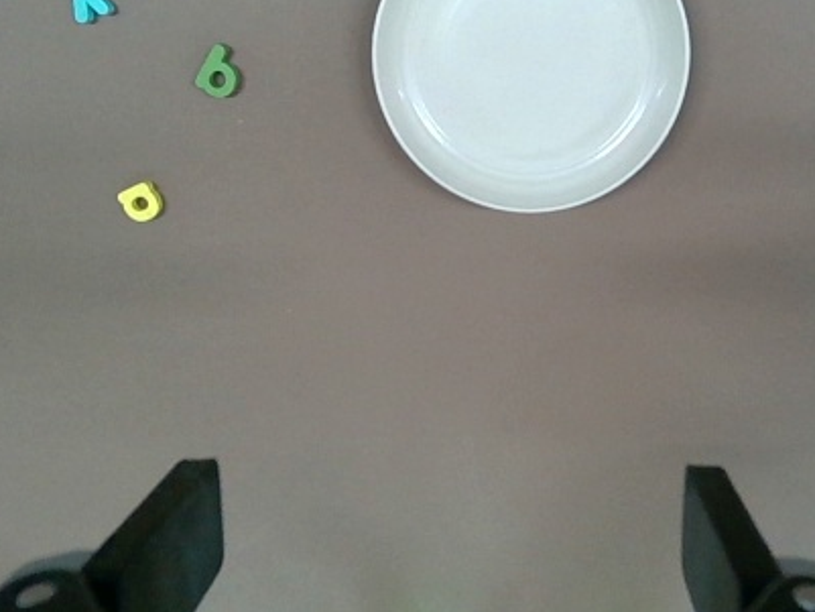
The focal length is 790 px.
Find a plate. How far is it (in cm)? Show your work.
Pixel: (531, 49)
Endpoints: (372, 52), (687, 52)
Span in the image = 687 - 372 = 315 px
Actual span: about 19.7 cm
Depth = focal length * actual span / span in the image = 790 * 19.7 / 315 = 49.4 cm
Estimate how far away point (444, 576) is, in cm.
63.6
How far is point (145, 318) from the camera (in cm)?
57.2
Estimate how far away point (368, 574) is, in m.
0.637
